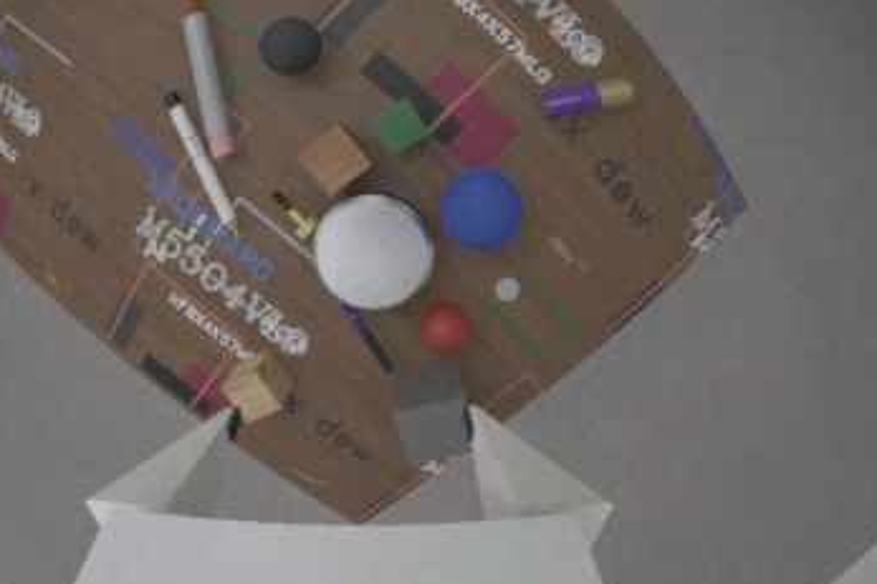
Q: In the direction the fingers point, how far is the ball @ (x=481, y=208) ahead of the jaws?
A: 135 millimetres
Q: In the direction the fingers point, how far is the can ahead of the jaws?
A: 159 millimetres
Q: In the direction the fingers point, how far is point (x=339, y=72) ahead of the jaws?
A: 199 millimetres
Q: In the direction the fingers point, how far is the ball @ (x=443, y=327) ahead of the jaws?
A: 152 millimetres
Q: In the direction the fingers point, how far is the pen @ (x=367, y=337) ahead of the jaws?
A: 184 millimetres
